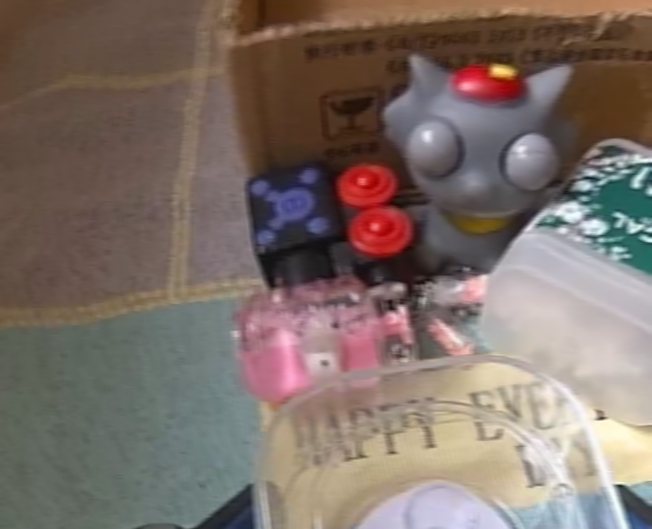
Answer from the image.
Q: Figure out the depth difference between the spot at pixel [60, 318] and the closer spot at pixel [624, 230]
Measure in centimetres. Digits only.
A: 5.0
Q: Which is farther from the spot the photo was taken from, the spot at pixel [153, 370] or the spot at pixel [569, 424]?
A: spot at pixel [153, 370]
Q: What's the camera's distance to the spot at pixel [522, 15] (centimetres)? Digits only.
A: 19.4
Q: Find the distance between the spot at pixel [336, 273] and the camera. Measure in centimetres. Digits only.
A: 20.4
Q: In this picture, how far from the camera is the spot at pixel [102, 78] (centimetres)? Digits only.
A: 33.3
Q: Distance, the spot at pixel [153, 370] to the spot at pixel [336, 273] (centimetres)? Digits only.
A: 7.0
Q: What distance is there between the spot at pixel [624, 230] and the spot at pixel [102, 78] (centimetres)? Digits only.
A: 27.6
